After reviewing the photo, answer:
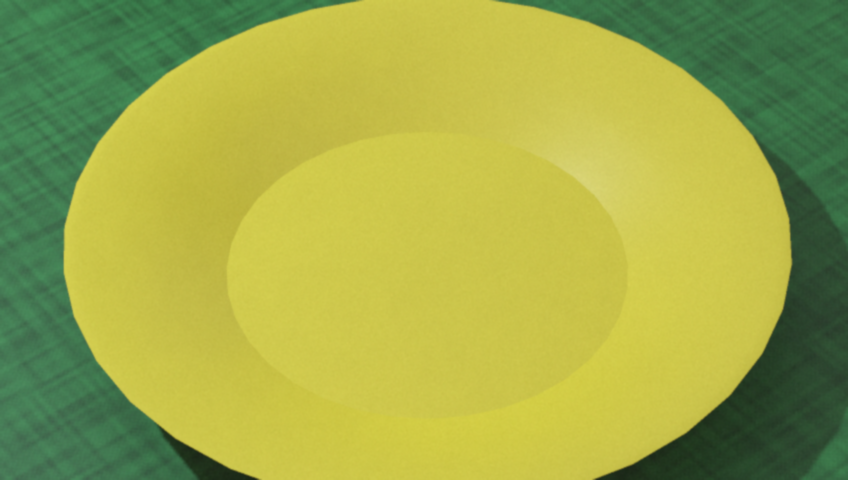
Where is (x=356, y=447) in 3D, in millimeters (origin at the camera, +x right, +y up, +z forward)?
(-15, -45, 483)

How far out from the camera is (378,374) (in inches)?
19.99

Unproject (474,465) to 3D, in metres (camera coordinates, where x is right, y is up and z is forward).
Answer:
(0.011, -0.048, 0.476)

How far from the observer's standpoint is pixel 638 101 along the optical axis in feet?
1.83

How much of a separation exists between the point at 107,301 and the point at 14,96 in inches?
3.87

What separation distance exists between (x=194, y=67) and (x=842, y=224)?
16.7cm

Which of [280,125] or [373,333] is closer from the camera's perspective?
[373,333]

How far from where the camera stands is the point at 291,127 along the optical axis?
56.2cm

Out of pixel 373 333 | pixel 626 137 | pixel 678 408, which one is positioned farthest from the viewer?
pixel 626 137

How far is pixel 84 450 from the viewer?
0.50 m

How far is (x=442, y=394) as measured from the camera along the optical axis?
1.652 ft

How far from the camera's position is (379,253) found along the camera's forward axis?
1.757 ft

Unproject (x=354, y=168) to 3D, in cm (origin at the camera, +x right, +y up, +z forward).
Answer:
(-1.7, 1.8, 55.7)

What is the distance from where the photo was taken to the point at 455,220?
54.4 cm

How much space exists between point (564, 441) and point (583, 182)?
9.3cm

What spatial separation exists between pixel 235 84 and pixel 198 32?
4.4 cm

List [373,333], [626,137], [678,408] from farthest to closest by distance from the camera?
[626,137] → [373,333] → [678,408]

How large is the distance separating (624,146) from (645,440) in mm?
103

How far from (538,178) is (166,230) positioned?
94 mm

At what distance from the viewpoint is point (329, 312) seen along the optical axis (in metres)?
0.52

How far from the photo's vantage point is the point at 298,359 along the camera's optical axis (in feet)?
1.68
